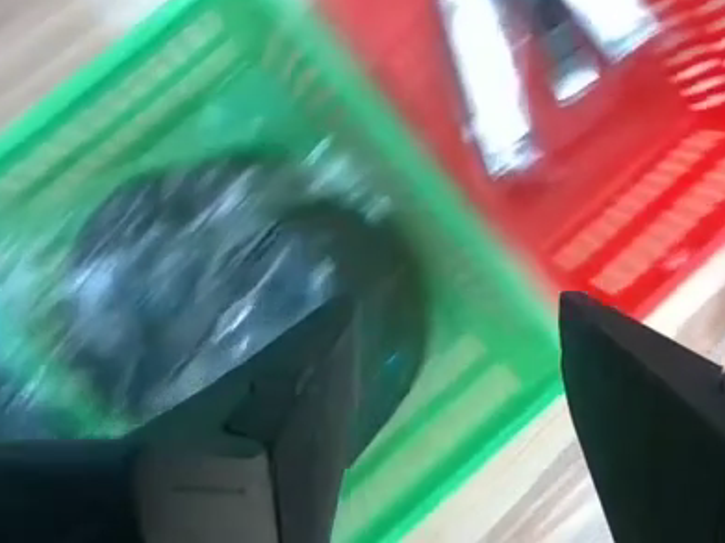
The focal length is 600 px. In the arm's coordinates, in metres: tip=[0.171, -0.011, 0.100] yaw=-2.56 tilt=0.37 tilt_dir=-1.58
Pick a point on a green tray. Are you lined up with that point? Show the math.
Green tray: pixel (230, 52)
Spot straight below the gripper: (398, 269)
Gap right in the image ≈ -0.048 m
Gap up in the image ≈ 0.067 m
Image right, in the arm's axes = (cos(yaw), sin(yaw)) = (cos(-2.56), sin(-2.56)) = (-0.836, -0.549)
Image up, in the arm's axes = (-sin(yaw), cos(yaw)) = (0.549, -0.836)
Move = gap right × image right + gap up × image up = -0.048 × (-0.836, -0.549) + 0.067 × (0.549, -0.836) = (0.077, -0.030) m
New position = tip + move = (0.171, -0.011) + (0.077, -0.030) = (0.248, -0.041) m
Distance to move = √(0.077² + (-0.030)²) = 0.083 m
Lined up (within 0.02 m)? 0.083 ≥ 0.02, so no
